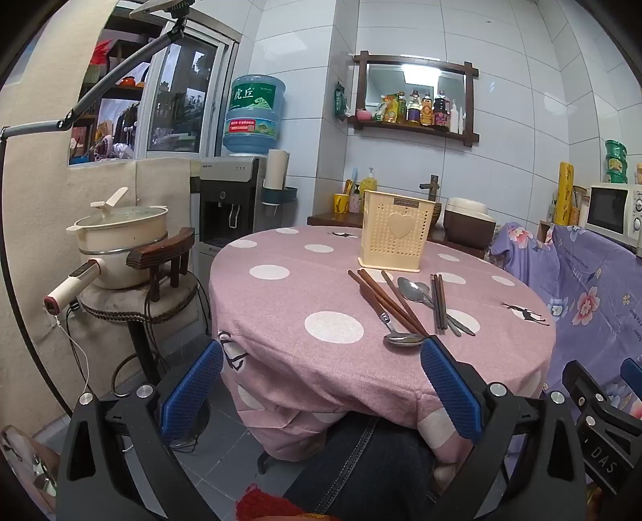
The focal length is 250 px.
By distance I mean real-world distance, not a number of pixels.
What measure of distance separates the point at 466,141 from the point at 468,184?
10.22 inches

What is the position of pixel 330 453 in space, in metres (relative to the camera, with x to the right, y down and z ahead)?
(0.010, 0.202, 0.214)

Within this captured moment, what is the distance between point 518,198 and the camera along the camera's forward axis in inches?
42.25

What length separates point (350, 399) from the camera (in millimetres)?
209

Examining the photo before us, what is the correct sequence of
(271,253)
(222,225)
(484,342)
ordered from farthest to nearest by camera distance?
(222,225) > (271,253) > (484,342)

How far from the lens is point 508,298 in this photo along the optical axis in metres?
0.412

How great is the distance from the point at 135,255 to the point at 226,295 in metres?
0.265

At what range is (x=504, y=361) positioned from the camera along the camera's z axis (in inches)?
8.81

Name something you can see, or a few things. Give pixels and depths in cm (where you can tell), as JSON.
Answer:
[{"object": "cream perforated utensil holder", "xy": [394, 236], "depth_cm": 48.4}, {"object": "water dispenser", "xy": [230, 200]}, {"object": "wooden-handled spoon", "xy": [378, 309], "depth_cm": 32.7}, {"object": "pink tablecloth", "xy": [304, 297], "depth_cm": 35.5}, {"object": "cream pot", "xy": [121, 240], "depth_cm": 42.0}]

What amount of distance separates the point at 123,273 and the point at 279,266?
1.283ft

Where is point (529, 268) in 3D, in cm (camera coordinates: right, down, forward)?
(84.0, -0.2, 72.9)

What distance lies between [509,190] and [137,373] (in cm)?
215.7

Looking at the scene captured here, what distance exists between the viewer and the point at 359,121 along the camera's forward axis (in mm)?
1245

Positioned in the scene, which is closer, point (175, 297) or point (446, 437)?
point (446, 437)

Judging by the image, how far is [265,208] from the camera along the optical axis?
41.15 inches

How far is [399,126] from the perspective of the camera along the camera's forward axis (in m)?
1.177

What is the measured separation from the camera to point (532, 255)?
28.75 inches
